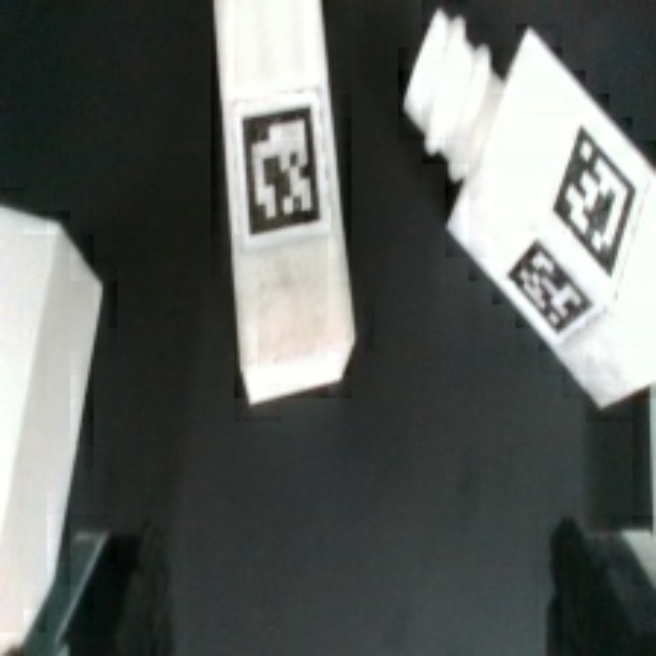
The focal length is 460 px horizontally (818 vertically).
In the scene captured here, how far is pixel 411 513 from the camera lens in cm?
14.5

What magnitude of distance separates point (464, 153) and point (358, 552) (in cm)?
7.7

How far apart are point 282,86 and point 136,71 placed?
62 mm

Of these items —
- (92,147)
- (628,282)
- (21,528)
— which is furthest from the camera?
(92,147)

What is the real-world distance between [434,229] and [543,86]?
0.041m

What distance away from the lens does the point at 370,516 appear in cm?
14.4

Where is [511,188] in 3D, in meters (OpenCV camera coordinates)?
(0.052, -0.022, 0.135)

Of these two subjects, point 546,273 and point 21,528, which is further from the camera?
point 546,273

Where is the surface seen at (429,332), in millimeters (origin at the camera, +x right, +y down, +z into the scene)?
(32, 2, 155)

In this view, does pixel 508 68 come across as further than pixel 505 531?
Yes

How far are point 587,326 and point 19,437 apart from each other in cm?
15.5

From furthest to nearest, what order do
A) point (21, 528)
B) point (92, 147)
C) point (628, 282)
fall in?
point (92, 147), point (628, 282), point (21, 528)

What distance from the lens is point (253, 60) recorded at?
0.428ft

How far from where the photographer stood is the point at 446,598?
0.142m

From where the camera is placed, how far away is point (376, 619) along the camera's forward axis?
0.457ft

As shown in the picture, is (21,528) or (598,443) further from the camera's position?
(598,443)

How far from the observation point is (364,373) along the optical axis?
151 mm

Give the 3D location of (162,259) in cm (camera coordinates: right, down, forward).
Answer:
(-5.5, -1.2, 15.1)

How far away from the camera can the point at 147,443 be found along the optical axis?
0.464 ft

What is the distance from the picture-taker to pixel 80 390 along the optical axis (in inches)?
5.43

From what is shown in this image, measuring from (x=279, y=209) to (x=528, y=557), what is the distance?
9.9cm

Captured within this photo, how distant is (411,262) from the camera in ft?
0.521

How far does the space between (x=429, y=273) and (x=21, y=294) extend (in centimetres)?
11.8
